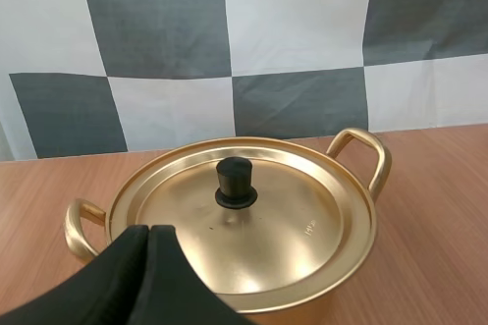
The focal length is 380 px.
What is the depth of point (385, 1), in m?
0.410
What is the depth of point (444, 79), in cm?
43.9
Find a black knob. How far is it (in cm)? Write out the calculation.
Location: (234, 183)
Edges: (236, 156), (236, 208)
Apparent span = 208 - 156 = 52 px
Physical span: about 3.3 cm
Distance = focal length * physical span / apparent span = 380 * 3.3 / 52 = 24.1 cm
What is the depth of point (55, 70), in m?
0.494
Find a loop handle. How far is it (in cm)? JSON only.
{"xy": [362, 154], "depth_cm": 41.2}
